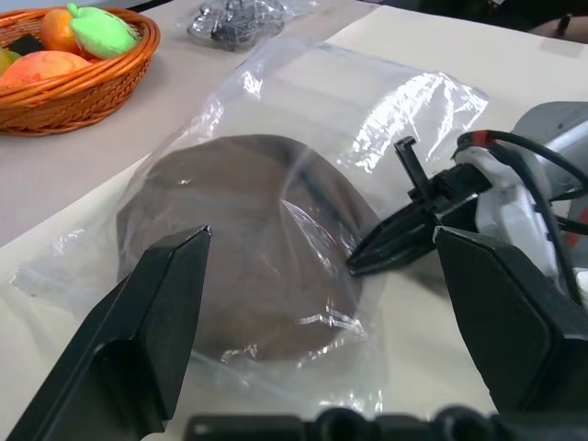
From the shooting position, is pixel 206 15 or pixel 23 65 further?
pixel 206 15

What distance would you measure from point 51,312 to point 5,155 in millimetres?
217

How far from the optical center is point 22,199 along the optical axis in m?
0.325

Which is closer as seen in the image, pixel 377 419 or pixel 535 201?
pixel 377 419

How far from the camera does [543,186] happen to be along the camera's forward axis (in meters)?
0.182

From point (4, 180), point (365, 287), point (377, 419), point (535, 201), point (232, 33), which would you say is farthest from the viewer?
point (232, 33)

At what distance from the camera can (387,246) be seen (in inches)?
9.61

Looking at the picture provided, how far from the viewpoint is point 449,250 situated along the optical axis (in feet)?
0.317

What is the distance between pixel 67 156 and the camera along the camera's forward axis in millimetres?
364

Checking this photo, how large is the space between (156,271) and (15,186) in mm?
357

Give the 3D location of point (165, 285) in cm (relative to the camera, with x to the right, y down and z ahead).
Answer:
(-2.4, 1.2, 6.8)

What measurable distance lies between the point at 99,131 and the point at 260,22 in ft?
0.928

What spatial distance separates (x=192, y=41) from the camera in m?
0.530

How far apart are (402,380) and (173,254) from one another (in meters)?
0.191

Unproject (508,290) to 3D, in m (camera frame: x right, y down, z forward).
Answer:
(0.042, 0.013, 0.069)

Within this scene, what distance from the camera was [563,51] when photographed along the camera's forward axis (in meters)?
0.519

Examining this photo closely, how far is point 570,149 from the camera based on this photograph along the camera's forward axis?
209mm

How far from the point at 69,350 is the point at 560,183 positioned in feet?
0.826

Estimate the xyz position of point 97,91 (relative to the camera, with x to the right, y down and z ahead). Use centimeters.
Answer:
(-20.4, -13.8, 37.3)

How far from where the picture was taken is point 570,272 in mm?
162

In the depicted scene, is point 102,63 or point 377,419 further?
point 102,63

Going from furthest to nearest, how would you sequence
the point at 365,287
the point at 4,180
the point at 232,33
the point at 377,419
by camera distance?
the point at 232,33, the point at 4,180, the point at 365,287, the point at 377,419

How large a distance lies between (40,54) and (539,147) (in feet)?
1.559
